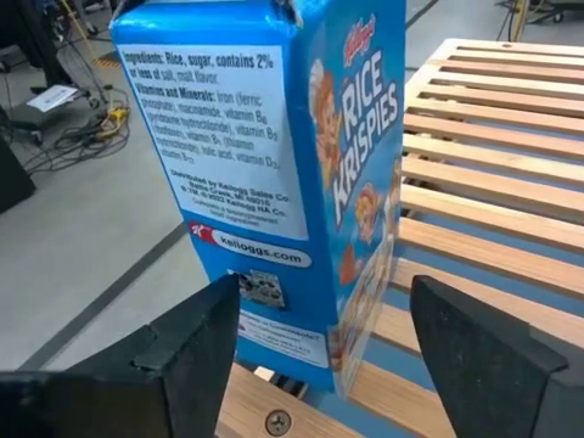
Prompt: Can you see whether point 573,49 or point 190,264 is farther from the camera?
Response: point 190,264

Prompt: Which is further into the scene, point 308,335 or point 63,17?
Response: point 63,17

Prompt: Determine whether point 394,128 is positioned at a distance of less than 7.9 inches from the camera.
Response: yes

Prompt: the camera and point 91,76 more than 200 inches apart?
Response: no

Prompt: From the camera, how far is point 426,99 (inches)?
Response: 12.2

